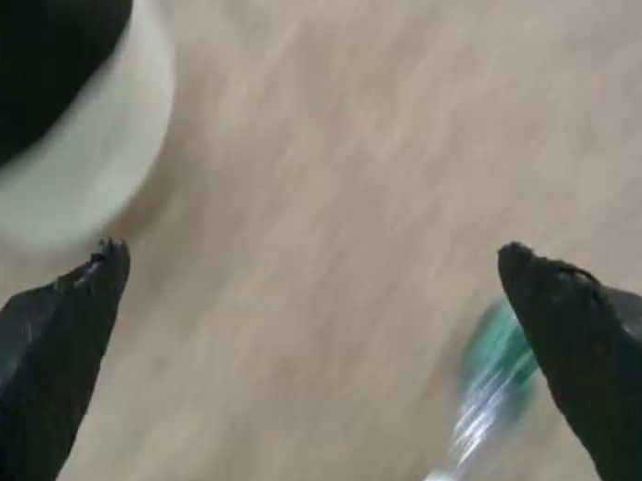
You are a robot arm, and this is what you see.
What's the range from the camera to the point at (442, 319)?
Options: 109.4 centimeters | 43.8 centimeters | 69.2 centimeters
Answer:
43.8 centimeters
What's the camera depth reading for the point at (633, 157)?
Options: 76.9 centimeters | 114.4 centimeters | 51.7 centimeters | 170.2 centimeters
Answer:
51.7 centimeters
What's the distance from my viewpoint to the point at (640, 130)?
Options: 53.2 centimeters | 23.6 centimeters | 35.5 centimeters
Answer:
53.2 centimeters
